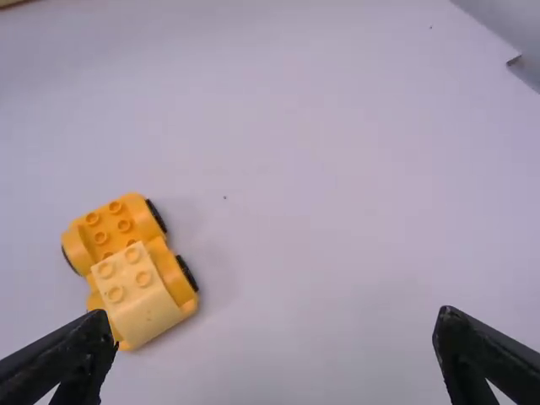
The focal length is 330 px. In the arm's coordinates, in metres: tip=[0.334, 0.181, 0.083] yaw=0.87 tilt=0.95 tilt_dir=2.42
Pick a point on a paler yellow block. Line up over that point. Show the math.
Paler yellow block: at (136, 295)
Spot straight below the gripper: (269, 358)
Error right in the picture ≈ -0.073 m
Error up in the picture ≈ 0.030 m
Picture right, in the arm's axes = (cos(yaw), sin(yaw)) = (cos(0.87), sin(0.87)) = (0.645, 0.764)
Picture up, in the arm's axes = (-sin(yaw), cos(yaw)) = (-0.764, 0.645)
Move = error right × picture right + error up × picture up = -0.073 × (0.645, 0.764) + 0.030 × (-0.764, 0.645) = (-0.070, -0.036) m
New position = tip + move = (0.334, 0.181) + (-0.070, -0.036) = (0.264, 0.145) m
Distance to move = √((-0.070)² + (-0.036)²) = 0.079 m
Lined up before moving (within 0.02 m)? 0.079 ≥ 0.02, so no
